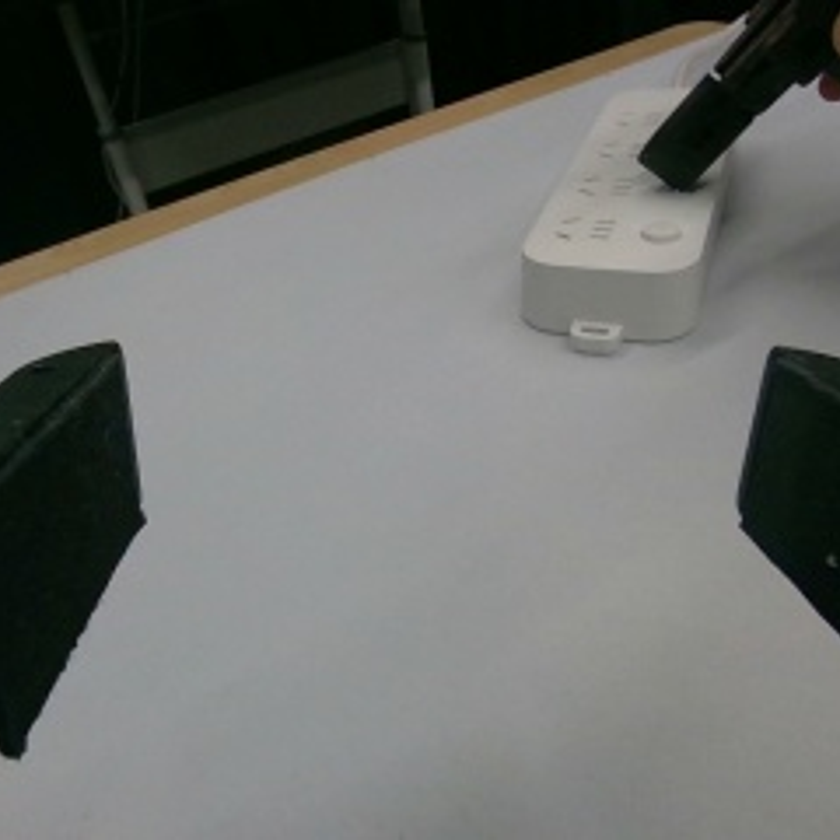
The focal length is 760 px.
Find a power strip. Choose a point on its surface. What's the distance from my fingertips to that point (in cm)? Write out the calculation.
Where the fingertips would meet: pixel (453, 433), depth: about 11.2 cm
Power strip: pixel (617, 236), depth: about 30.0 cm
Forward = object depth - fingertip depth = 30.0 - 11.2 = 18.8 cm
Right of the fingertips: about 8.2 cm
Down from the fingertips: about -7.5 cm
Total distance = sqrt(forward^2 + right^2 + down^2) = sqrt(18.8^2 + 8.2^2 + (-7.5)^2) = 21.8 cm
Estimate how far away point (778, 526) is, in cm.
9.9
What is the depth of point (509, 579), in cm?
21.8
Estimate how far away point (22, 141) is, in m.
1.609
